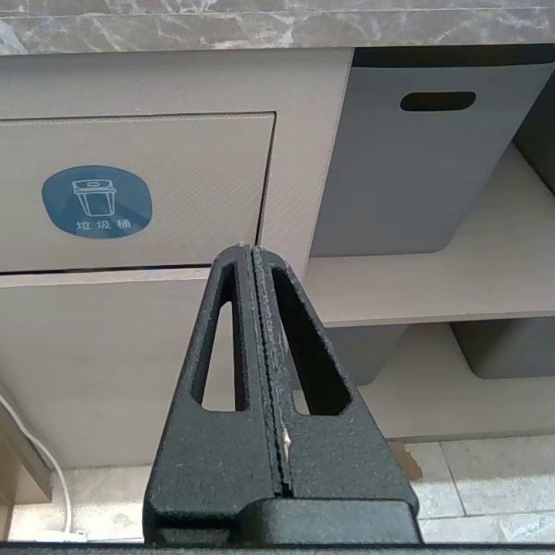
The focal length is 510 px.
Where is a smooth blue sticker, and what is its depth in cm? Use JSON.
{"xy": [94, 195], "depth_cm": 46.4}
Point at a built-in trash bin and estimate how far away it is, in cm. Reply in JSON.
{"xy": [437, 102], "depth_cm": 54.5}
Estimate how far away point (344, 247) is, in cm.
71.8
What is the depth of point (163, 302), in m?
0.58
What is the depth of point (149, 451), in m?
0.92
